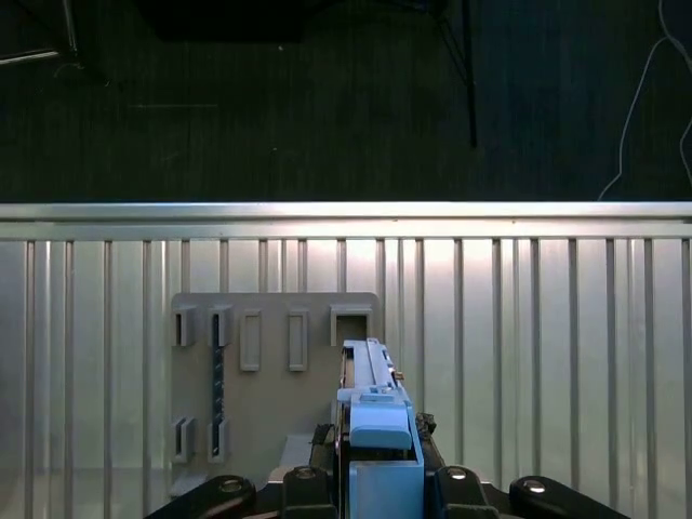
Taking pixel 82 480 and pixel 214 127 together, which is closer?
pixel 82 480

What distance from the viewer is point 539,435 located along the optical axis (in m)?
0.436

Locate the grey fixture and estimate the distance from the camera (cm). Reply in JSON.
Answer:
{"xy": [270, 399], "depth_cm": 42.6}

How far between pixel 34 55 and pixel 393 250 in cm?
121.0

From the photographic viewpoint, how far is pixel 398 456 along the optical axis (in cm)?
12.9

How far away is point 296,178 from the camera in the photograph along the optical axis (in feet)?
4.112

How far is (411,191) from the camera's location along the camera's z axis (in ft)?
4.133

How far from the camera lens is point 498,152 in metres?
1.274

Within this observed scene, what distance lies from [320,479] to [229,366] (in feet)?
1.110

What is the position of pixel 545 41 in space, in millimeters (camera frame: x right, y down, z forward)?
(613, -684, 1294)

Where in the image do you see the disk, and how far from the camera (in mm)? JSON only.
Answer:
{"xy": [373, 416], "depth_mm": 132}

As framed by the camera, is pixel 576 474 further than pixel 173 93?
No

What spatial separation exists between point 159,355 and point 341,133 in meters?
0.973

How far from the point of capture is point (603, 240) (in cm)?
44.1

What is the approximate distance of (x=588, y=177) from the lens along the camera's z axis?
1285mm

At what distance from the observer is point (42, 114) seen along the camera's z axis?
4.090 feet

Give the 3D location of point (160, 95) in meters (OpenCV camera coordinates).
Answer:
(-0.541, -0.500, 1.251)

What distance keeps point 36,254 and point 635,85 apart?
1589 mm
